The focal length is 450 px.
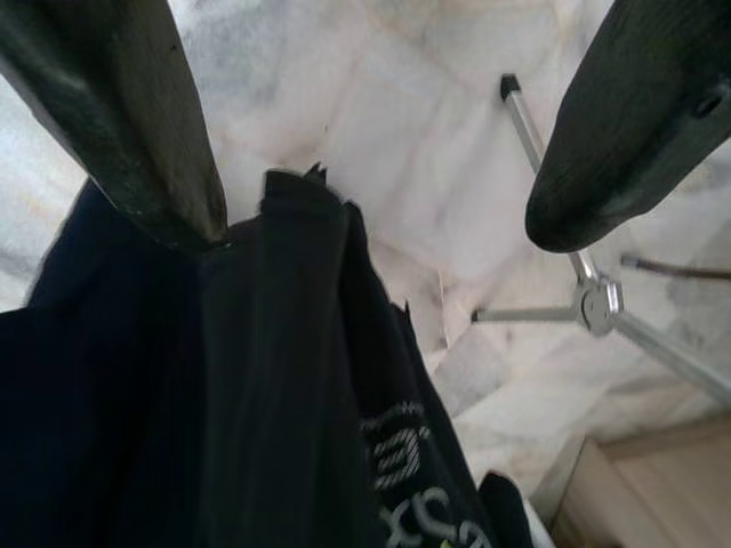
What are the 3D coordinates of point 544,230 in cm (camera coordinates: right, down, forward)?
(3.8, -1.1, 9.9)

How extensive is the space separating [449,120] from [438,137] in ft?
0.10

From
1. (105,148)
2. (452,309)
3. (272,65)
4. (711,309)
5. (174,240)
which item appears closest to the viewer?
(105,148)

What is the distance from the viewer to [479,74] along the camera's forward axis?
0.71 metres

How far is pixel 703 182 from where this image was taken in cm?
91.0

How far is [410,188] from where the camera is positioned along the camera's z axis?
2.570ft

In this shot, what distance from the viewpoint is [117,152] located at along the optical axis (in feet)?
0.21

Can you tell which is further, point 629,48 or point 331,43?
point 331,43

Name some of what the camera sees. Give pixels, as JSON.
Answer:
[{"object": "black shirt", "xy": [263, 376]}]

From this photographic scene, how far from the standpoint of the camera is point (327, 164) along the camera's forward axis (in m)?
0.73

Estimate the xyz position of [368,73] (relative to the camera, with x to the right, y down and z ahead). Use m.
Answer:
(0.001, -0.308, 0.672)

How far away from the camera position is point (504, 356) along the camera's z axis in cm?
105.3

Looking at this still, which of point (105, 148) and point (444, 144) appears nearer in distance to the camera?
point (105, 148)

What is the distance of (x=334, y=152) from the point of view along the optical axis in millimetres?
718

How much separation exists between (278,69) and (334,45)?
0.09m

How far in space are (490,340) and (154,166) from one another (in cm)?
100.7

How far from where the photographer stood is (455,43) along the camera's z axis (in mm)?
679

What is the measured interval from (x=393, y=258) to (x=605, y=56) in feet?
2.53
